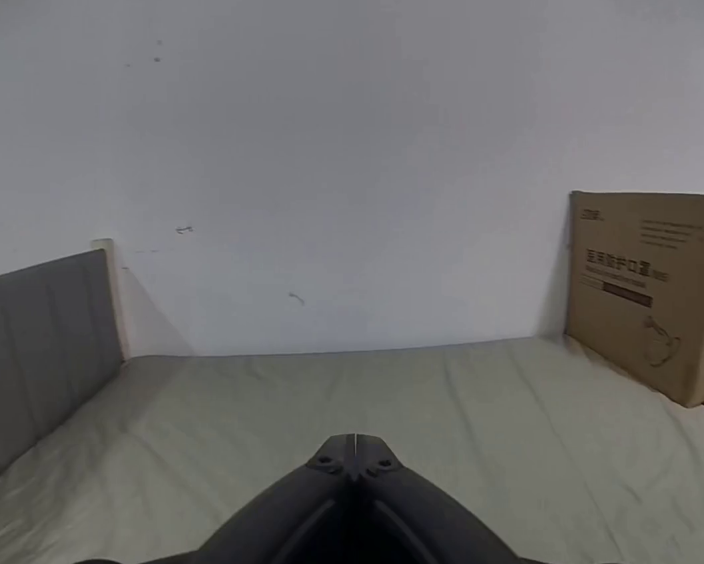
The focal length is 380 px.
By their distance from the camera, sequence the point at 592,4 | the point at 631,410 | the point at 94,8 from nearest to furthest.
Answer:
the point at 631,410 → the point at 94,8 → the point at 592,4

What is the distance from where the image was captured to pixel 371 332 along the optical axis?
1.177 metres

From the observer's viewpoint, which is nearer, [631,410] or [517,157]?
[631,410]

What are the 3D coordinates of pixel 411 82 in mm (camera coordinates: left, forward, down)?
(-177, 1032, -601)

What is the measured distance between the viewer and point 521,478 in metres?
0.535

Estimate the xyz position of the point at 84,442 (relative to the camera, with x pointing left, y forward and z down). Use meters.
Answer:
(0.563, 0.623, 0.338)

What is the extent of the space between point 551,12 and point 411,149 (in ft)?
2.502

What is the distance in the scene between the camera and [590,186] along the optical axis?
3.703ft

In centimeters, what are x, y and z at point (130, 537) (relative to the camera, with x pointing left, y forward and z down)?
(32.3, 40.8, 37.2)

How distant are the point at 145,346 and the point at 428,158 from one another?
108.9 centimetres

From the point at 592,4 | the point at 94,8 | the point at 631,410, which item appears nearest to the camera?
the point at 631,410

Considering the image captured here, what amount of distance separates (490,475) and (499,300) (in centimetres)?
73.2

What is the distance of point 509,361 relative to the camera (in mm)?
1009

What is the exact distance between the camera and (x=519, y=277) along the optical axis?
1.178 m

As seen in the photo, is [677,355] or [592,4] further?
[592,4]

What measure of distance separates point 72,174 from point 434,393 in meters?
1.287

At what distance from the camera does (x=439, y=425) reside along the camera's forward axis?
2.376 ft

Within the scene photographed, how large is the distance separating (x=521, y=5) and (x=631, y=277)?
961mm

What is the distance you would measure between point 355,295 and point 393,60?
73.0 centimetres

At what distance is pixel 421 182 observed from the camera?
1097mm

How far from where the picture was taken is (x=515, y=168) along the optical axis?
1.104 metres

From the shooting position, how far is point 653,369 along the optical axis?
2.532 feet

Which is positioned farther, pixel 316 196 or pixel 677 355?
pixel 316 196
